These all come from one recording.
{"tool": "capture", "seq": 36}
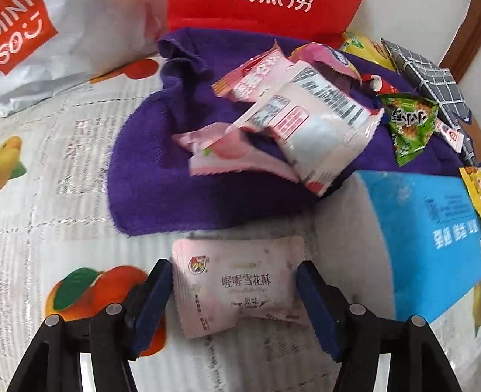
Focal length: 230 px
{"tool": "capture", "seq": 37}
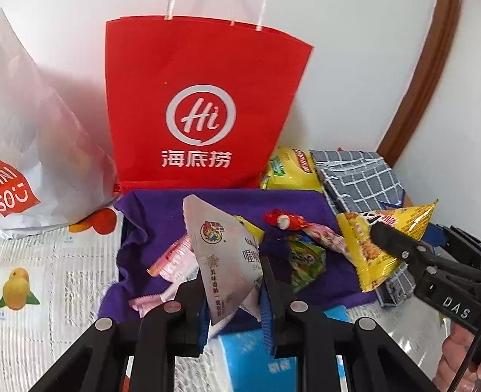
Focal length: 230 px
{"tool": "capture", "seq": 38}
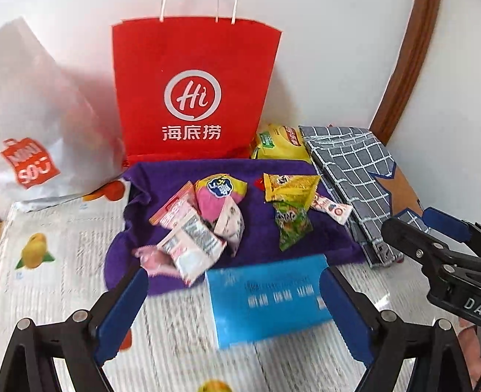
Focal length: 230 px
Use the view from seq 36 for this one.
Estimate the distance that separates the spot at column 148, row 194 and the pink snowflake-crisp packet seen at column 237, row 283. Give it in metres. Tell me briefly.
0.064 meters
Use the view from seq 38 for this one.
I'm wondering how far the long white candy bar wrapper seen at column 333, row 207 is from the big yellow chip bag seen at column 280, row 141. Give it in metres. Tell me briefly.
0.184 meters or so.
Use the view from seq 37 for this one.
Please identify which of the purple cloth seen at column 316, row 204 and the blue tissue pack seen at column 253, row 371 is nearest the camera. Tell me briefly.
The blue tissue pack, by the look of it.
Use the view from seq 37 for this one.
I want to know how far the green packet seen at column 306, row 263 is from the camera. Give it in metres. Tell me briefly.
About 0.280 meters from the camera.
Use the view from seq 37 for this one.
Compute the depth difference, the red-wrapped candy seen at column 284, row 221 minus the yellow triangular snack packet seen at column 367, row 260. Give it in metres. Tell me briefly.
About 0.181 meters further away.
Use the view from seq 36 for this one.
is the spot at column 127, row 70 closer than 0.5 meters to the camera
yep
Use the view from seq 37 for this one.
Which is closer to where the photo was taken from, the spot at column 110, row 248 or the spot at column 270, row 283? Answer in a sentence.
The spot at column 270, row 283 is closer to the camera.
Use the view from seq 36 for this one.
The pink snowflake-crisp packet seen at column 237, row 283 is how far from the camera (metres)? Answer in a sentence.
I'd estimate 0.111 meters.
